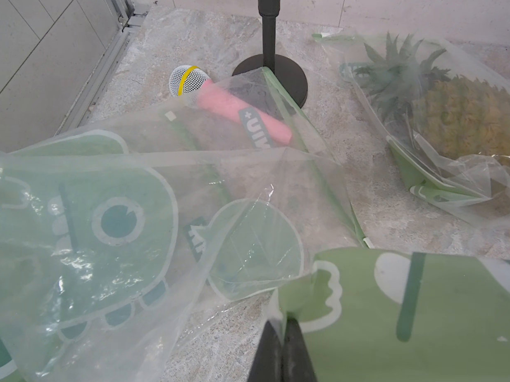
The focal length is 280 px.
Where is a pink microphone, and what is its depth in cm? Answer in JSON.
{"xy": [190, 79], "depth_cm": 34.9}
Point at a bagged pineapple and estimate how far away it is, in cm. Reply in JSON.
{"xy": [490, 159], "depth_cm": 23.7}
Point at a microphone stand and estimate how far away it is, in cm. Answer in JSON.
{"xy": [286, 70], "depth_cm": 40.2}
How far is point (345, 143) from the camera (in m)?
0.366
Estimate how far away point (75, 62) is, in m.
0.411
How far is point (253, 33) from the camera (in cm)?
45.9
